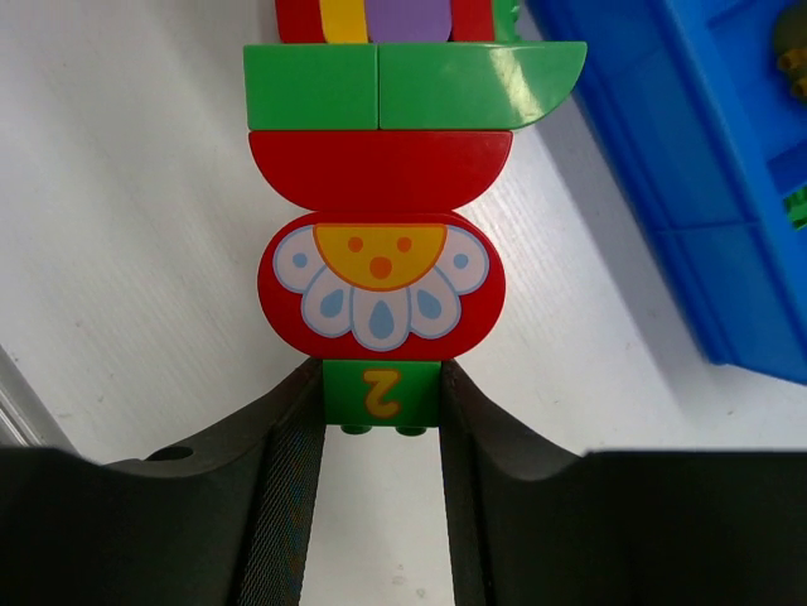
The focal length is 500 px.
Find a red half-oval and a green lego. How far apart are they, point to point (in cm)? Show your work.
Red half-oval: pixel (362, 171), depth ≈ 11.8 cm
Green lego: pixel (304, 87), depth ≈ 11.4 cm
Gap in the image plane ≈ 2.2 cm
Depth gap = 11.8 − 11.4 = 0.4 cm
Distance = √(gap in the image plane² + depth gap²) = √(2.2² + 0.4²) = 2.2 cm
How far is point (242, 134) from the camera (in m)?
0.242
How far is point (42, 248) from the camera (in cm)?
23.6
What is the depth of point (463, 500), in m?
0.086
